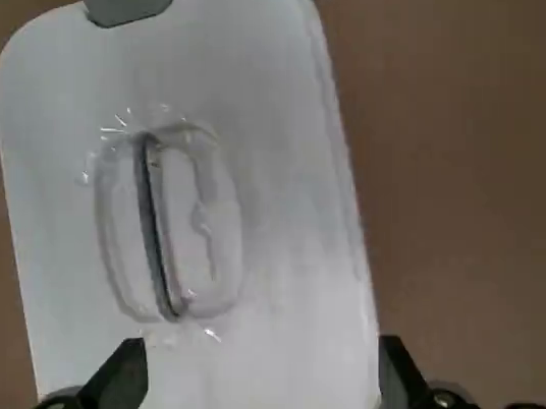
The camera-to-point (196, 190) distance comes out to 25.4 centimetres.
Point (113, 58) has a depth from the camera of 26.0 centimetres.
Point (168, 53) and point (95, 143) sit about 7.7 centimetres from each other.
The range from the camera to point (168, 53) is 25.3 centimetres.
